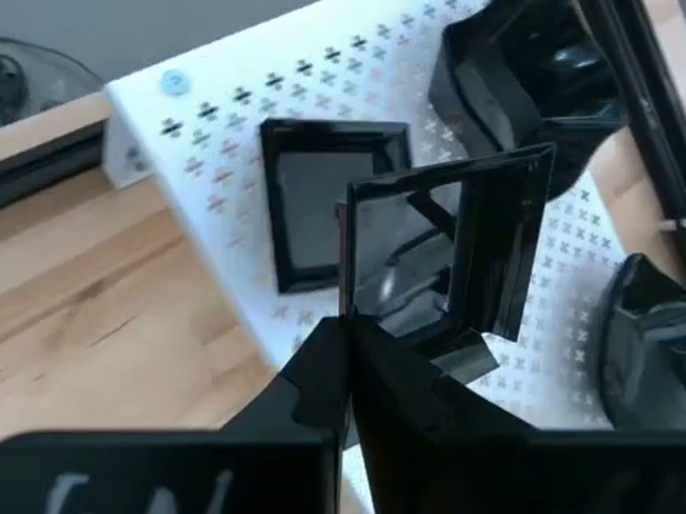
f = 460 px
Operator: Of the two, the small black square plate seen at column 475, row 230 and point column 613, row 39, which is closest to the camera?
Robot: the small black square plate seen at column 475, row 230
Operator: Point column 215, row 102 and point column 618, row 222: which is further from the camera?
Robot: point column 618, row 222
Operator: Please tell me the depth of point column 27, row 403 as seen from the camera.
Robot: ~24.7 centimetres
Operator: How far is point column 215, row 102 away from the small black square plate seen at column 475, row 230?
Robot: ~11.0 centimetres
Operator: How far off is point column 143, row 280 from whoever took this picture?
Robot: ~28.2 centimetres
Operator: how far is it point column 618, row 222 to point column 143, row 280
Robot: ~48.2 centimetres
